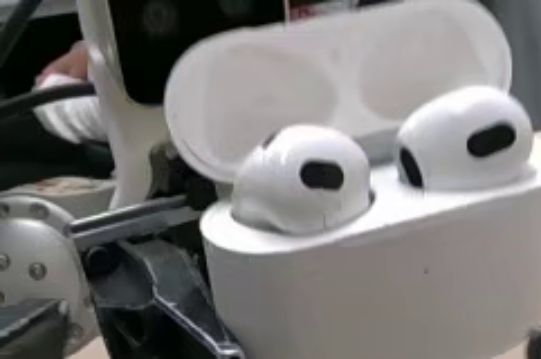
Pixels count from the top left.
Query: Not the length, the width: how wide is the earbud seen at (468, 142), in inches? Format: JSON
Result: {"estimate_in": 0.8}
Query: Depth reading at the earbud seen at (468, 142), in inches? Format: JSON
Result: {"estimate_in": 5.0}
